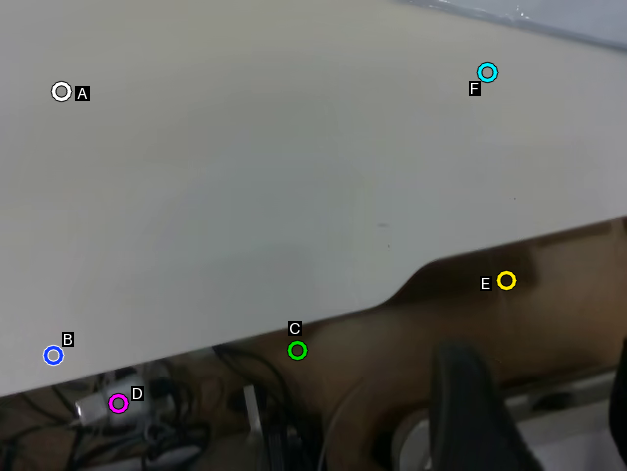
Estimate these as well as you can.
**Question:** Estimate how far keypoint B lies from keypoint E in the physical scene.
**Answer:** 96.3 centimeters or so.

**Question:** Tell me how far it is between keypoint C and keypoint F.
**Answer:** Close to 83.8 centimeters.

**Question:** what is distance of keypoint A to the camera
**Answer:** About 48.7 centimeters from the camera.

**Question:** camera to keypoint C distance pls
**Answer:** That's 122.5 centimeters.

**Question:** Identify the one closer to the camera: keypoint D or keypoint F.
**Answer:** Keypoint F is closer.

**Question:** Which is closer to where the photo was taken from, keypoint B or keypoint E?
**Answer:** Keypoint B.

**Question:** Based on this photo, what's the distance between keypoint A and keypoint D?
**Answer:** My estimate is 80.8 centimeters.

